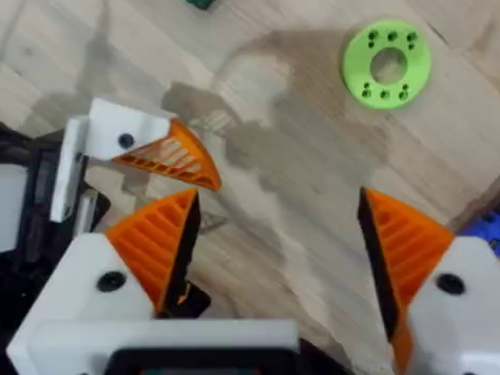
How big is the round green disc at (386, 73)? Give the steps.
Real size: about 8.6 cm
Edge pixels: (386, 20), (386, 108)
Size in the image = 108 - 20 = 88 px
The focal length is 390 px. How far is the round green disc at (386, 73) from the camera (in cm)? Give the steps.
Depth = focal length * real size / size in the image = 390 * 8.6 / 88 = 38.1 cm
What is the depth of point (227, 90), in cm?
42.3
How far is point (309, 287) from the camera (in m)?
0.496
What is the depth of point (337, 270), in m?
0.487
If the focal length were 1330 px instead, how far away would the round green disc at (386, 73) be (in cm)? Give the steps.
Depth = focal length * real size / size in the image = 1330 * 8.6 / 88 = 130.0 cm
